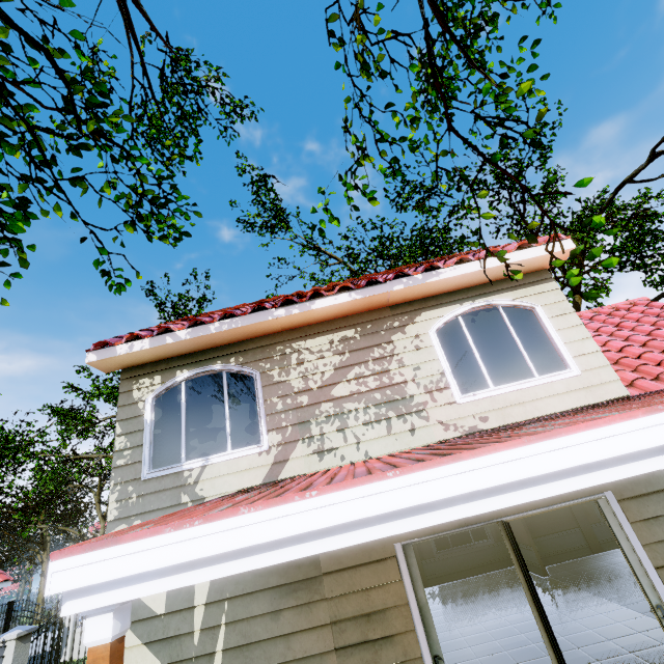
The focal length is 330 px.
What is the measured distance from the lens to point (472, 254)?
6.21m

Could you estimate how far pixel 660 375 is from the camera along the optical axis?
20.4 ft

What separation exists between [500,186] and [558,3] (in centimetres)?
723

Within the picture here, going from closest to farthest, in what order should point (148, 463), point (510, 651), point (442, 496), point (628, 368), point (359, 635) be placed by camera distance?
1. point (442, 496)
2. point (359, 635)
3. point (148, 463)
4. point (510, 651)
5. point (628, 368)

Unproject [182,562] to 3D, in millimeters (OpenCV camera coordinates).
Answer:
(-850, 1309, 1883)

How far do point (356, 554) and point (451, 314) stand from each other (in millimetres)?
4006

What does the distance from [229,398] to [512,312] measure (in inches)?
202

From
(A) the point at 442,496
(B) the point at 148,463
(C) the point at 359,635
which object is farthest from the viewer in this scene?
(B) the point at 148,463

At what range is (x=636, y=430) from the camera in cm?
198

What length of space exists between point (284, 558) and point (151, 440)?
4475 millimetres

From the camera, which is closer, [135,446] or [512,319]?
[135,446]

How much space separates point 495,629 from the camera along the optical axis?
21.6 feet

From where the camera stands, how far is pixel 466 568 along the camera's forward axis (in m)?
10.6

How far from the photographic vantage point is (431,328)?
5801 mm

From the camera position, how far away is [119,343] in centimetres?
570

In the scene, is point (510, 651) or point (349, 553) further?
point (510, 651)

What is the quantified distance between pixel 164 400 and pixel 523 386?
233 inches

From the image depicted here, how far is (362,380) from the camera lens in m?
5.50

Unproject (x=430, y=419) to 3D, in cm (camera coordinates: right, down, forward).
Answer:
(151, 135, 510)

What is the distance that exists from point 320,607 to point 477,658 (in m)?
3.69

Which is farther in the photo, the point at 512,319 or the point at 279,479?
the point at 512,319

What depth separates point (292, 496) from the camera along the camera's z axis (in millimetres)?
1893

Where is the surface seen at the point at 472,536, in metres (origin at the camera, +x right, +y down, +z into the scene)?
(4.64, 6.77, 10.97)
